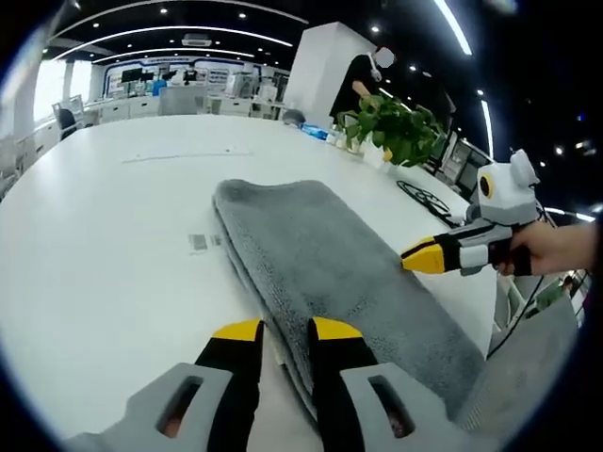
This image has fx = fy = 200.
depth from camera for the grey towel at pixel x=320, y=264
Use cm. Roughly is fine. Spell it out. Seventeen centimetres
Please tell me whether the spot at x=456, y=293 or the potted plant at pixel x=396, y=127 is farther from the camera. The potted plant at pixel x=396, y=127
i need the depth for the spot at x=134, y=210
Use cm. Roughly is fine. Spell it out. Nineteen centimetres
Determine whether the spot at x=163, y=230 or the spot at x=184, y=103 is closer to the camera. The spot at x=163, y=230
